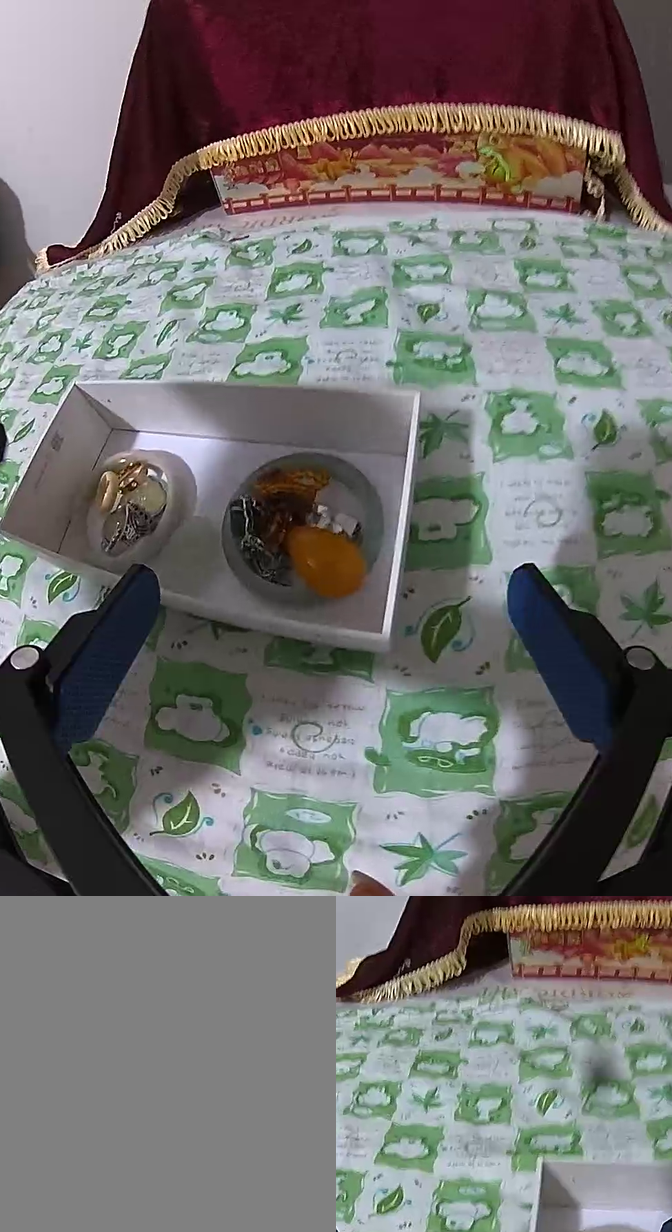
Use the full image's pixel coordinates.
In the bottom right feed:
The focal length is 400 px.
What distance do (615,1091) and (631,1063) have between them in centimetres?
3.9

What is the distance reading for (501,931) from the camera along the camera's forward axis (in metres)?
0.491

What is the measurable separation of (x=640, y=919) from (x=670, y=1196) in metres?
0.317

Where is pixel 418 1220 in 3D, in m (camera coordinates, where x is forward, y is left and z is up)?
(0.218, 0.051, -0.092)

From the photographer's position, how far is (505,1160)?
25.2 cm

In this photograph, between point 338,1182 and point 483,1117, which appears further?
point 483,1117

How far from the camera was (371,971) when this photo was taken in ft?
1.549

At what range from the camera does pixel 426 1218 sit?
8.61 inches

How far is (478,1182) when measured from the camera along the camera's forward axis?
23.8 centimetres

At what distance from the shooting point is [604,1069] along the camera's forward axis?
31.8 cm

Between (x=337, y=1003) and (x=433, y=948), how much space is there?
14.4 cm

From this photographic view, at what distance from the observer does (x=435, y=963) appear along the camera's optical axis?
1.497ft

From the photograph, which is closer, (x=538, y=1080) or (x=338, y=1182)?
(x=338, y=1182)

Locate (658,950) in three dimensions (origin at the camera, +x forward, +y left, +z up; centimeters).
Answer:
(43.3, -18.3, 13.9)

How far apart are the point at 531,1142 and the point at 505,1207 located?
54 millimetres

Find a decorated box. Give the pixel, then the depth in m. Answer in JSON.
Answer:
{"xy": [659, 964], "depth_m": 0.445}

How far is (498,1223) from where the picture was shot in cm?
21.4

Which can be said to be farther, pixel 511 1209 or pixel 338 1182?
pixel 338 1182
